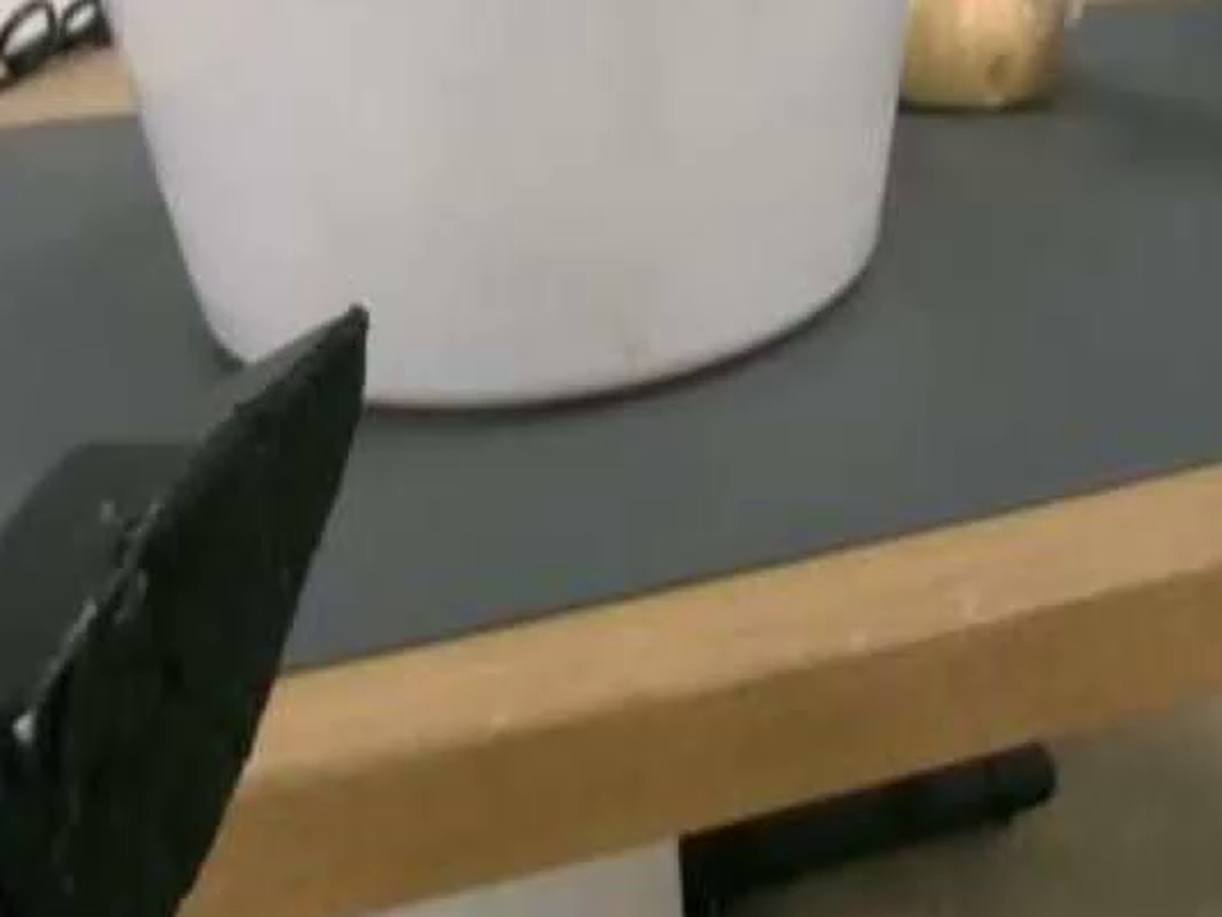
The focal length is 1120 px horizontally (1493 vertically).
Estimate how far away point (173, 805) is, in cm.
8.7
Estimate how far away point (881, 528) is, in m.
0.209
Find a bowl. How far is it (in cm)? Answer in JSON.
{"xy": [519, 95], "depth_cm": 21.3}
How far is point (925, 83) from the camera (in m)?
0.426
